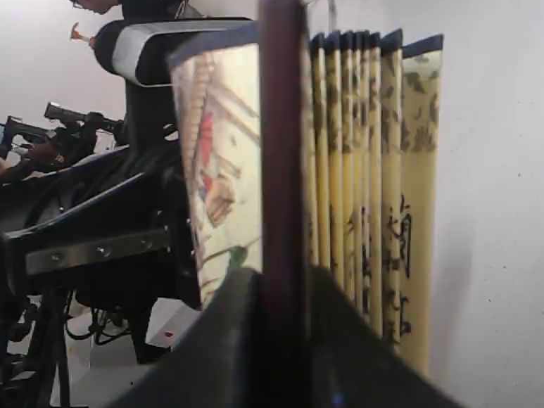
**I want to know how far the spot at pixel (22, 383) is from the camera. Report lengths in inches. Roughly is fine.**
Around 51 in.

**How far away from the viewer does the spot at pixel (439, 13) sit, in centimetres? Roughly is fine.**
About 42 cm from the camera.

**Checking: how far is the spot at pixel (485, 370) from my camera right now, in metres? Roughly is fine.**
I'd estimate 0.29 m.

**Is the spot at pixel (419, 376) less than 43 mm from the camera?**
No

